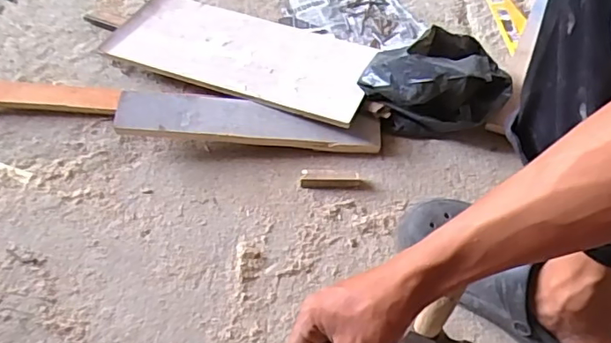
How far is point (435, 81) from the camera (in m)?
0.683
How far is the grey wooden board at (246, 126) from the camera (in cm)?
74.1
